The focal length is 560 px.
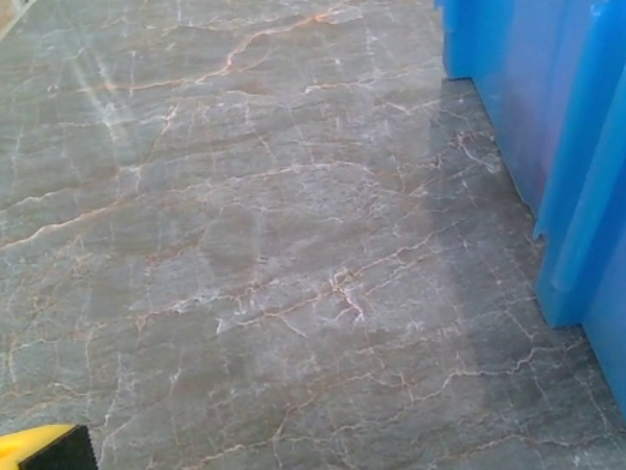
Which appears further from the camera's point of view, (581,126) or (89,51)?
(89,51)

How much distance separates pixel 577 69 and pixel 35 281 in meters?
0.199

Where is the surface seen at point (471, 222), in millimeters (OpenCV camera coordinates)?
(61, -5, 208)

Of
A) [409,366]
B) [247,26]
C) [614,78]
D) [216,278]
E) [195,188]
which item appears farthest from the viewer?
[247,26]

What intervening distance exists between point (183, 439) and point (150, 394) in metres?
0.021

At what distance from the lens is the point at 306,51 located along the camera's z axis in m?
0.297

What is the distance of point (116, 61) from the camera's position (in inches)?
12.35

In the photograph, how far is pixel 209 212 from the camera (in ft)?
0.754

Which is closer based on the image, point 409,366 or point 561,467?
point 561,467

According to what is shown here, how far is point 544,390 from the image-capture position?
162 millimetres

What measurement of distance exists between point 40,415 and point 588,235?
0.173m

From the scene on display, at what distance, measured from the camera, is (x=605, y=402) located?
0.514ft

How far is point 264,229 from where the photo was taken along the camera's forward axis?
22.0 centimetres

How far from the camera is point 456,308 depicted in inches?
7.28

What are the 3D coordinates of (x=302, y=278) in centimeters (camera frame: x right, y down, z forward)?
(-0.3, 1.6, 20.2)

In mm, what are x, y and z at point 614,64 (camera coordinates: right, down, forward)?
(62, -35, 110)

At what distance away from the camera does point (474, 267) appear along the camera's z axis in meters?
0.194

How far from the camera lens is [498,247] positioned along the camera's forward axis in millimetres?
199

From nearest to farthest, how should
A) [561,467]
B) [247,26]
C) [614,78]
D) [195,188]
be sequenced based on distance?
1. [614,78]
2. [561,467]
3. [195,188]
4. [247,26]

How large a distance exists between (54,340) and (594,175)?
0.591 feet

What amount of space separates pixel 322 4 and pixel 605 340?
0.252 meters

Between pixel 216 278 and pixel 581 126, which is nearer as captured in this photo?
pixel 581 126

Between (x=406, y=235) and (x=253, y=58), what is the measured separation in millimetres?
146
